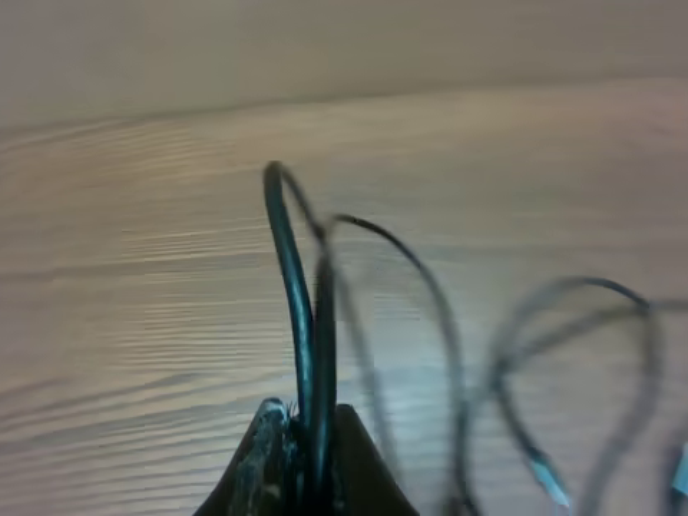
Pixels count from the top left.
Q: Need to know the nearer one: the point at (222, 151) or the point at (672, 430).
A: Should be the point at (672, 430).
Q: Is the point at (592, 479) further away from the camera than the point at (125, 111)? Return a boolean.
A: false
Q: Tell me: the point at (307, 234) or the point at (682, 447), which is nearer the camera?
A: The point at (682, 447), by the look of it.
